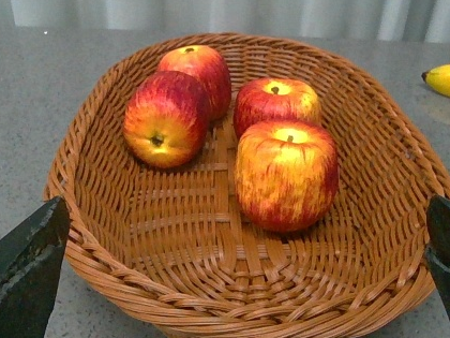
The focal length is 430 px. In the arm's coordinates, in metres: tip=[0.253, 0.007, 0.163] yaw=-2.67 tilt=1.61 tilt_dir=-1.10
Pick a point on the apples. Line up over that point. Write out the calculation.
Apples: at (286, 172)
Going straight down, the gripper lands: below the picture
Offset right in the picture ~ 0.043 m
Offset up in the picture ~ 0.126 m
Picture right, in the arm's axes = (cos(yaw), sin(yaw)) = (cos(-2.67), sin(-2.67)) = (-0.891, -0.454)
Picture up, in the arm's axes = (-sin(yaw), cos(yaw)) = (0.454, -0.891)
Move = offset right * picture right + offset up * picture up = 0.043 * (-0.891, -0.454) + 0.126 * (0.454, -0.891) = (0.019, -0.132) m
Target = tip + move = (0.253, 0.007) + (0.019, -0.132) = (0.272, -0.125) m
Length of the move = sqrt(0.019**2 + (-0.132)**2) = 0.133 m
Lined up before the move (within 0.02 m)? 0.133 >= 0.02, so no
